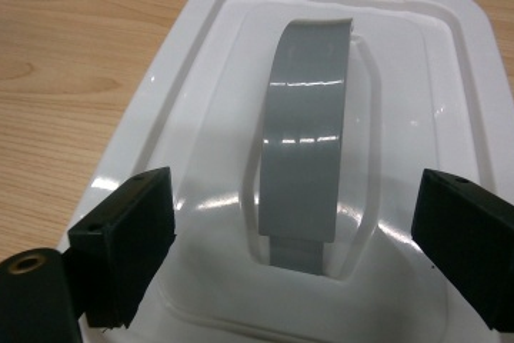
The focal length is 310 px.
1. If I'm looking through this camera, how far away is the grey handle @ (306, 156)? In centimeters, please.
9.4 centimeters
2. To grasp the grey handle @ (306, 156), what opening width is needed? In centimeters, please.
2.4 centimeters
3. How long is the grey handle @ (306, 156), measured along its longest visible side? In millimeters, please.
89 millimeters
